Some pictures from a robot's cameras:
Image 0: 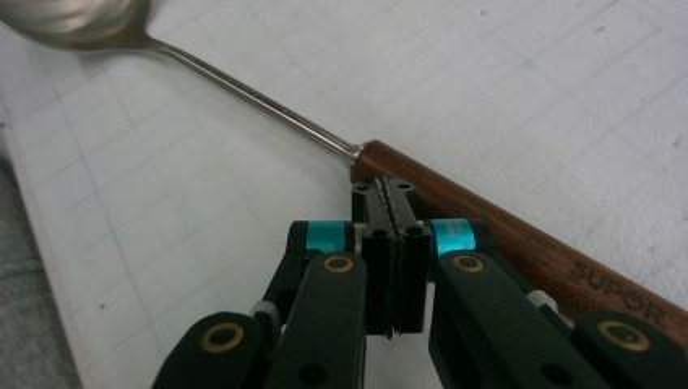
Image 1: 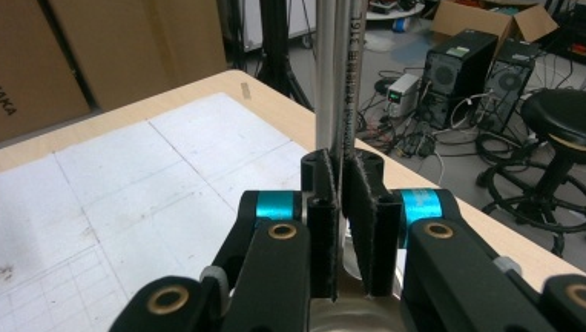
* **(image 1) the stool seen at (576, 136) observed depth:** 75.4 cm.
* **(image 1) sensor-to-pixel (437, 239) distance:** 6.5 cm.
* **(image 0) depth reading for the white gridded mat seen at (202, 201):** 13.1 cm.
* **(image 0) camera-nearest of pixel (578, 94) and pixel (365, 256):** Pixel (365, 256).
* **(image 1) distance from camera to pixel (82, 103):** 165.8 cm.
